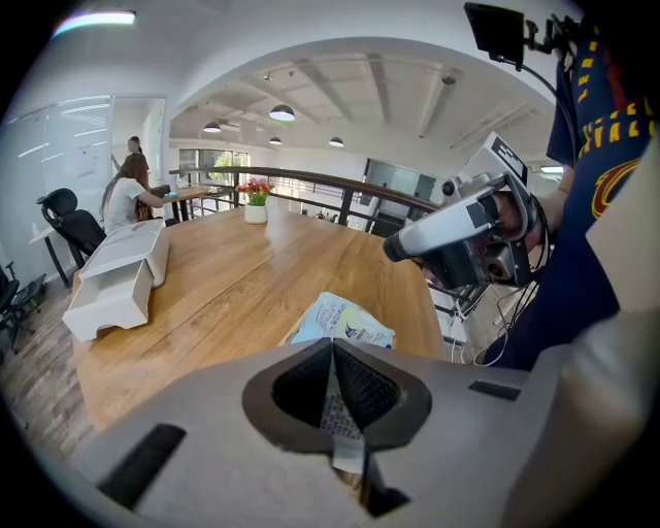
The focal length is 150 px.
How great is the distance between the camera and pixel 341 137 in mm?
4933

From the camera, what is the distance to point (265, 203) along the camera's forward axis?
0.638m

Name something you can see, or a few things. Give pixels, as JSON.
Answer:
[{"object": "packet", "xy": [344, 322]}, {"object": "container", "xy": [118, 272]}]

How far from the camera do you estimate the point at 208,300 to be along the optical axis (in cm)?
25.6

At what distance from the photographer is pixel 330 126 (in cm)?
472.9

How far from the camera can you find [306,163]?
5766mm

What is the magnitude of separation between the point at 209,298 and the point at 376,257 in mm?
514

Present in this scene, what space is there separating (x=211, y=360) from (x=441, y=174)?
23.350 ft

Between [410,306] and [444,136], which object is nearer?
[410,306]

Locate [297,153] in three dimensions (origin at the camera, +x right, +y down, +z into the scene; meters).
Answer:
(-1.342, -4.516, 5.567)

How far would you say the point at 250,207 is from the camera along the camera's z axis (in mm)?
598

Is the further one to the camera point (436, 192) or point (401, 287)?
point (436, 192)

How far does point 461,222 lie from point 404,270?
445mm

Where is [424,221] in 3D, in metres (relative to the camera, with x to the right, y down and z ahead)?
(0.072, -0.032, 0.106)

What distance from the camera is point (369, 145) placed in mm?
4881

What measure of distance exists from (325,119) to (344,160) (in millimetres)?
1774

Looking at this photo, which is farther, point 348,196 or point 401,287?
point 348,196

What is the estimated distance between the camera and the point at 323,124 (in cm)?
472.1
